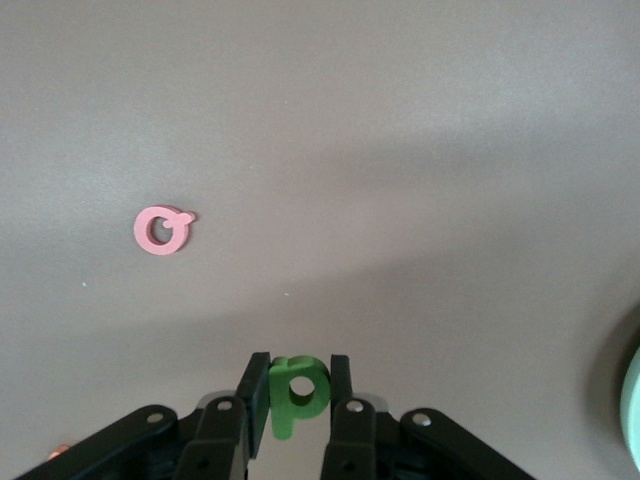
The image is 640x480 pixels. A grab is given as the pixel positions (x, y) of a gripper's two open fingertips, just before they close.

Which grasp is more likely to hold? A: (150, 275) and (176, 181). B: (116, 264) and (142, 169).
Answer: A

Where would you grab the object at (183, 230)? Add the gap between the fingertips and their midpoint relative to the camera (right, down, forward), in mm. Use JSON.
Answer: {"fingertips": [[144, 191], [184, 265]], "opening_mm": 55, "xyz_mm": [-105, -10, 256]}

